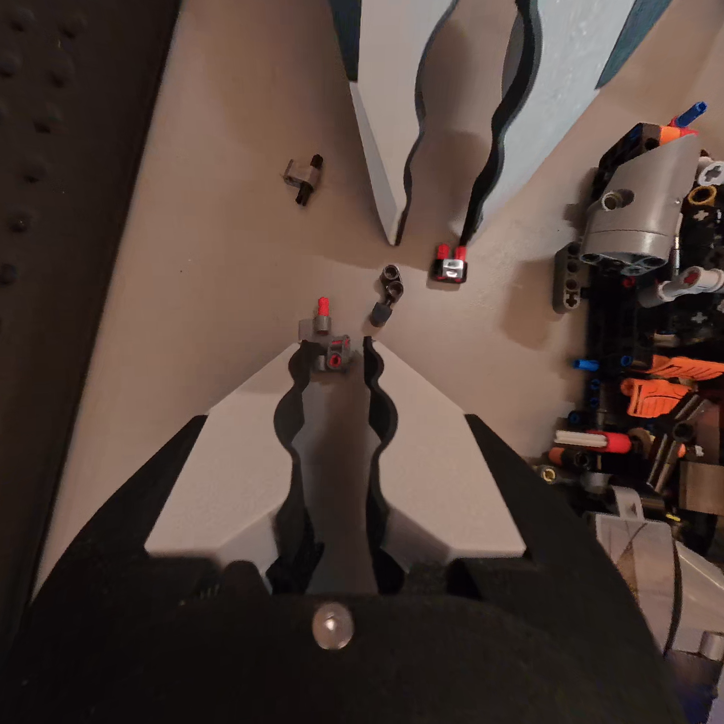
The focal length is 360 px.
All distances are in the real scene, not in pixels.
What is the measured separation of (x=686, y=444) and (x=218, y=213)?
0.726ft

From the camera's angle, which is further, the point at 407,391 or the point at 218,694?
the point at 407,391

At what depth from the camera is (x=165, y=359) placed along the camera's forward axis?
15.5 centimetres

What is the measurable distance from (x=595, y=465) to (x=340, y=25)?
6.89 inches

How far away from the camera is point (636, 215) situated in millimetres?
131

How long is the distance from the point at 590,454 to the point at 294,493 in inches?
5.16

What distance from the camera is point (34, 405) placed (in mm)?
133

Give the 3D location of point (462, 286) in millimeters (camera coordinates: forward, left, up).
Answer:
(172, -46, 34)

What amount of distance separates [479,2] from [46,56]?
0.665 feet

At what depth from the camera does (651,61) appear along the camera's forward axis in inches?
7.69

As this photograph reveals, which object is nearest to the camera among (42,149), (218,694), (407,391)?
(218,694)

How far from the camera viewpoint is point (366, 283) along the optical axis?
16.8cm

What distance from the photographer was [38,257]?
136 mm

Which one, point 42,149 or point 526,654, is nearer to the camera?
point 526,654

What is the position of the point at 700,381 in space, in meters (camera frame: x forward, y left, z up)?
(0.154, -0.135, -0.008)

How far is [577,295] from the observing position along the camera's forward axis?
167 millimetres

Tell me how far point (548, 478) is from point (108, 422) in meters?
0.189

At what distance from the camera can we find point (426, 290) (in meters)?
0.170

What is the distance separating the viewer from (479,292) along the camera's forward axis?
6.77 inches

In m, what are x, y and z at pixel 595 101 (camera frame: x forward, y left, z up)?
(0.190, -0.113, 0.127)

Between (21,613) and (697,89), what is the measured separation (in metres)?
0.389

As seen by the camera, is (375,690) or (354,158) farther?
(354,158)

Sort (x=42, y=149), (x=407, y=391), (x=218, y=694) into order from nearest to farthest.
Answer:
1. (x=218, y=694)
2. (x=407, y=391)
3. (x=42, y=149)
